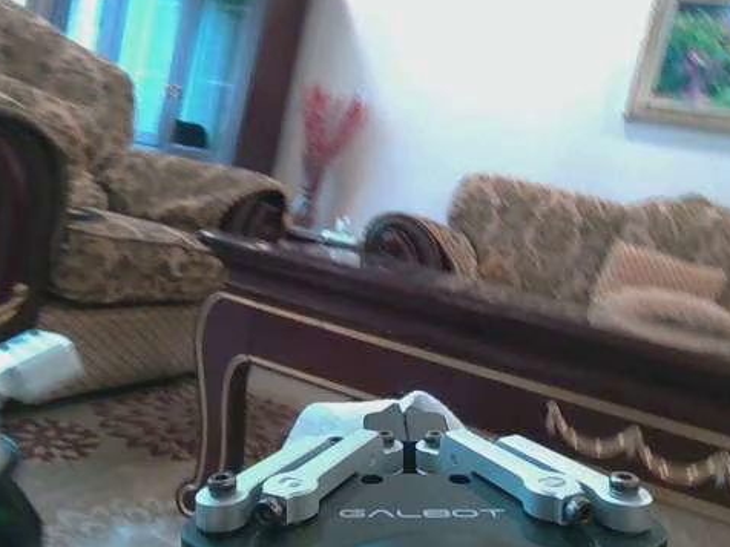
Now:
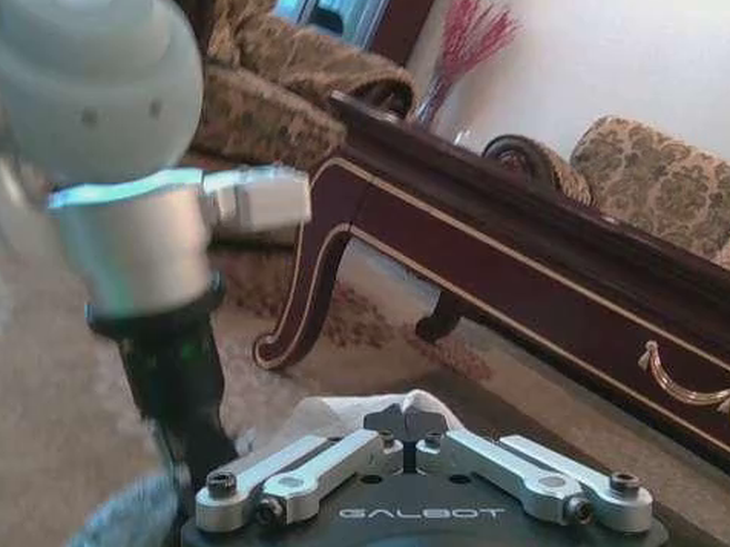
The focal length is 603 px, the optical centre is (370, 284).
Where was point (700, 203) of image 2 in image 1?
[571, 236]
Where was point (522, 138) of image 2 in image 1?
[398, 214]
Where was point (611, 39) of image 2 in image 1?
[456, 105]
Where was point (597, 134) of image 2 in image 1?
[465, 193]
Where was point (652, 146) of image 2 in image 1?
[517, 195]
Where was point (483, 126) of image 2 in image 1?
[361, 204]
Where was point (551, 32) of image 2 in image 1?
[402, 109]
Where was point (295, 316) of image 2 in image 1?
[213, 456]
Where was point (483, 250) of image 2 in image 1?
[381, 353]
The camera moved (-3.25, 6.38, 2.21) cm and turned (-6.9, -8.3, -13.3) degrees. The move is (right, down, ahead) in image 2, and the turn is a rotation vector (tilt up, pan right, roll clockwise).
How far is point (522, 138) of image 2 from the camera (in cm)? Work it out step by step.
Same point in image 1: (398, 214)
Lens distortion: small
Corrected for the turn = (398, 214) rotated by (6.9, 8.3, 13.3) degrees = (512, 157)
Disparity in y = 157 - 138 = 19 px
Pixels from centre = 157 - 284 = -127 px
Depth = (focal length * move down - pixels from centre * move ahead) / disparity = (603 * 6.38 - (-127) * 2.21) / 19 = (3847.14 - (-280.67)) / 19 = 4127.81 / 19 = 217.3 cm
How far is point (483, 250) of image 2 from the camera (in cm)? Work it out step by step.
Same point in image 1: (381, 353)
Lens distortion: small
Corrected for the turn = (381, 353) rotated by (6.9, 8.3, 13.3) degrees = (460, 292)
Disparity in y = 292 - 250 = 42 px
Pixels from centre = 292 - 284 = 8 px
Depth = (focal length * move down - pixels from centre * move ahead) / disparity = (603 * 6.38 - 8 * 2.21) / 42 = (3847.14 - 17.68) / 42 = 3829.46 / 42 = 91.2 cm
